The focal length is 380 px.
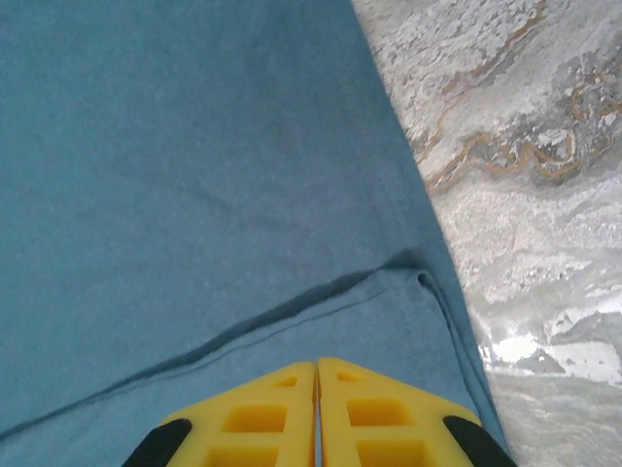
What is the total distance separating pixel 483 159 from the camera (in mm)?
171

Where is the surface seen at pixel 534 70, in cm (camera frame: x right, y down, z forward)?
(9.6, -7.1, 16.2)

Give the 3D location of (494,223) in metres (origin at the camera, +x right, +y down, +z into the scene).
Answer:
(0.084, -0.005, 0.175)

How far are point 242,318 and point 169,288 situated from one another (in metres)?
0.044

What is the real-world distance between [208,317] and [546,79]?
7.79 inches

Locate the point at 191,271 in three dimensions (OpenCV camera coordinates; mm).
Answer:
(-64, 20, 203)

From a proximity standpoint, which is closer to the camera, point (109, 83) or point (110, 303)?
point (109, 83)

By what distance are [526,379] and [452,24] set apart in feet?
0.556

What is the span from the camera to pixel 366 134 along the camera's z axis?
177mm

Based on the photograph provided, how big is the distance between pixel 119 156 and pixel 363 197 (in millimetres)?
130

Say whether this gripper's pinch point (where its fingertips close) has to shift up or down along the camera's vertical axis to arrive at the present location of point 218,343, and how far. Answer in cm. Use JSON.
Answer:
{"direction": "down", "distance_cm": 2.5}

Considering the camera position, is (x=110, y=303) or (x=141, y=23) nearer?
(x=141, y=23)

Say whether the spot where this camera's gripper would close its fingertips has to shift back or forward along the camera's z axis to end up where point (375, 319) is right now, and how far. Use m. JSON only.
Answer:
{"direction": "forward", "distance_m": 0.097}

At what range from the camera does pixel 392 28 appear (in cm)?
16.8

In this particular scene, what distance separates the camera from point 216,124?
0.617 feet

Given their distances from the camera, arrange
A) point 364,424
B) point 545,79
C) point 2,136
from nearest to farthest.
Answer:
point 364,424
point 545,79
point 2,136

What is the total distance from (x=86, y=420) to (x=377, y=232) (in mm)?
209

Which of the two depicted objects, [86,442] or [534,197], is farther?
[86,442]

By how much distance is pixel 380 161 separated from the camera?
0.586 feet

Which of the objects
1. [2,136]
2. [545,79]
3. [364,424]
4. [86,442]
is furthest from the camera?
[86,442]

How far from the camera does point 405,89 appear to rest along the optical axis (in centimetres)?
17.2

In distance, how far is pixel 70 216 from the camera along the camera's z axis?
0.209m

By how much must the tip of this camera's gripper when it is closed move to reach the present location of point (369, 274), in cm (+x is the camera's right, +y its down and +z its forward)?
(2.7, -1.5, 9.4)

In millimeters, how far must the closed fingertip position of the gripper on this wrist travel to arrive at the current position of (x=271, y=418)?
23

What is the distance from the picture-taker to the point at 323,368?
0.276 ft

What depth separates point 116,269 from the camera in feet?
0.688

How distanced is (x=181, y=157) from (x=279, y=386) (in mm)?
149
